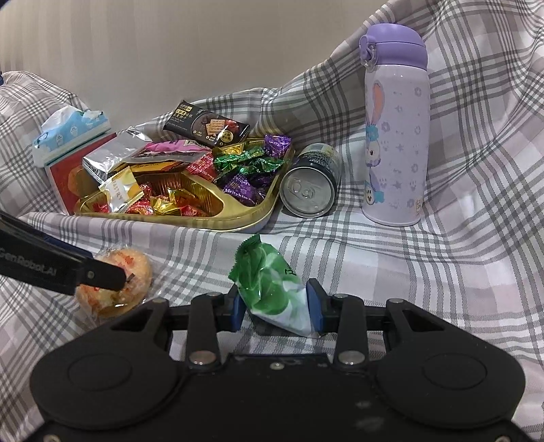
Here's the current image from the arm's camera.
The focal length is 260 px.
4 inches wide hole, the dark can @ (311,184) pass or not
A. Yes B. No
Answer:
A
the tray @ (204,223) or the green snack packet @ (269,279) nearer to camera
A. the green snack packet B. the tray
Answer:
A
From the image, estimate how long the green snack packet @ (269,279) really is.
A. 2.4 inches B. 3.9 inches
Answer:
A
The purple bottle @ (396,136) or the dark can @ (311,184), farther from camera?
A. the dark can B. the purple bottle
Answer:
A
